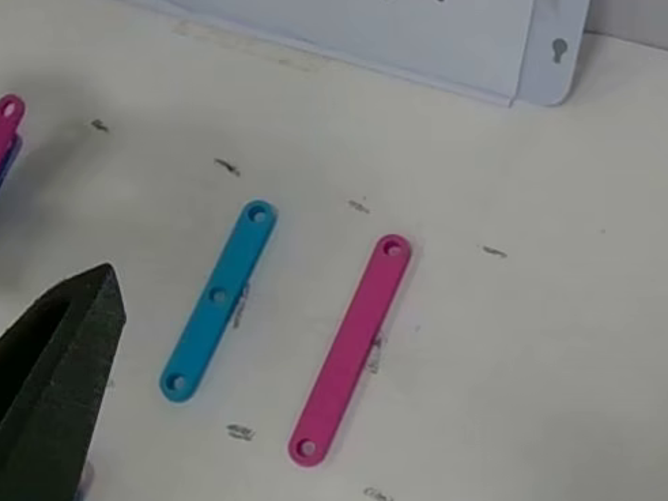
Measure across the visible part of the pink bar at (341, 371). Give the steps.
True size ≈ 12.7 cm
Endpoints: (301, 464), (400, 237)
Size in pixels = √((400 − 301)² + (464 − 237)²) = 248 px
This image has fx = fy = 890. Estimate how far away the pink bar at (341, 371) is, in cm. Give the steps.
Depth = focal length × true size / size in pixels = 890 × 12.7 / 248 = 45.6 cm
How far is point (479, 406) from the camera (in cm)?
42.8
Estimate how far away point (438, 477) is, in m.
0.417
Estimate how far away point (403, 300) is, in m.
0.457
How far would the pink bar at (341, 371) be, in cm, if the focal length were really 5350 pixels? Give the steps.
Depth = focal length × true size / size in pixels = 5350 × 12.7 / 248 = 274.0 cm
